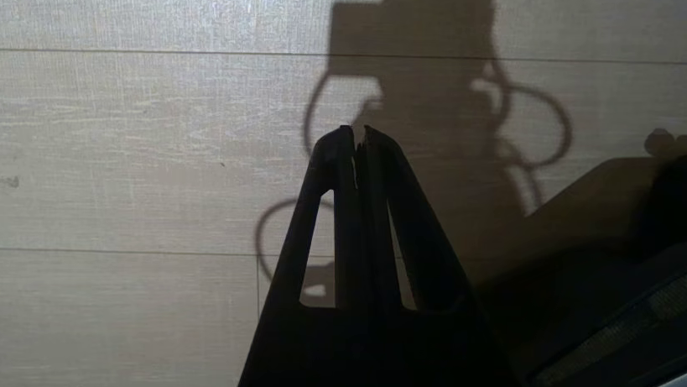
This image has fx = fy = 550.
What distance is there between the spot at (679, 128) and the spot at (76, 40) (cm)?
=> Roughly 53.1 cm
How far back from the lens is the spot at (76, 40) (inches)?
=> Roughly 17.2 in
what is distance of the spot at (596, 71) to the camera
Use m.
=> Roughly 0.474 m
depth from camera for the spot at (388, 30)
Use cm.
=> Roughly 44.9 cm
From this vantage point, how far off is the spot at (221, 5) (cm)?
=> Roughly 43.1 cm
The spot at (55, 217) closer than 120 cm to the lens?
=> Yes
